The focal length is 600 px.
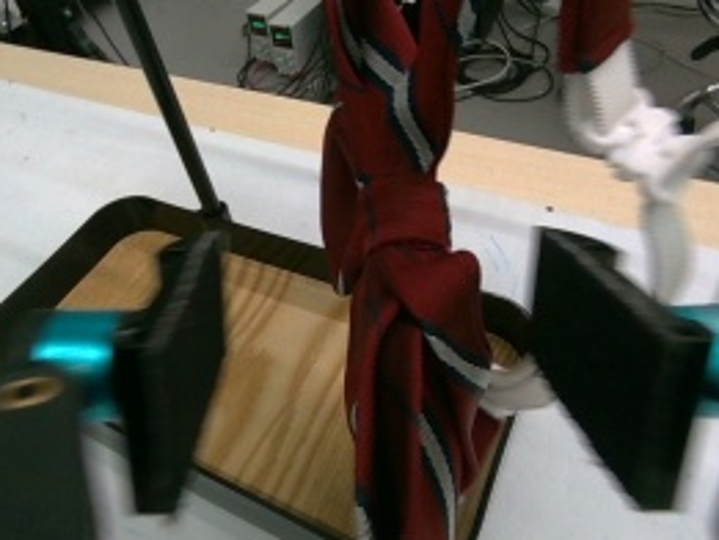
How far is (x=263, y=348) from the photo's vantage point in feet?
0.763

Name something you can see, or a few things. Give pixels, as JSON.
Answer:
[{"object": "dark red striped tie", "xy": [392, 296]}, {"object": "white cord", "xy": [681, 183]}]

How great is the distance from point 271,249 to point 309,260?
1.8cm

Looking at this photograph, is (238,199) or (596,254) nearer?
(596,254)

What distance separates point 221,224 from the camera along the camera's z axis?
256 millimetres

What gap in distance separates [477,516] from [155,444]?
0.395 feet

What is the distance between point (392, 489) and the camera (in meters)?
0.102

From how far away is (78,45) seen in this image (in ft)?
4.376

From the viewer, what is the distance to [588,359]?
84 millimetres

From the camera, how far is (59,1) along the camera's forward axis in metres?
1.247

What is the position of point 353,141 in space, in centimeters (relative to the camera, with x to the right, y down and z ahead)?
(-0.1, -2.6, 12.1)

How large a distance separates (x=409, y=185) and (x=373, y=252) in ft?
0.065

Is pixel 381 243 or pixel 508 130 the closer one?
pixel 381 243

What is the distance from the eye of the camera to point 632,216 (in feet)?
0.932

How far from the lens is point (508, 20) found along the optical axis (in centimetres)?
169.7

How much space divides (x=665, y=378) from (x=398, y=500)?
0.050m

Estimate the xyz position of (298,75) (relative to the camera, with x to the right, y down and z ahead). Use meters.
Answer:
(-0.169, -0.538, 1.633)

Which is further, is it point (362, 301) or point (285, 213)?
point (285, 213)
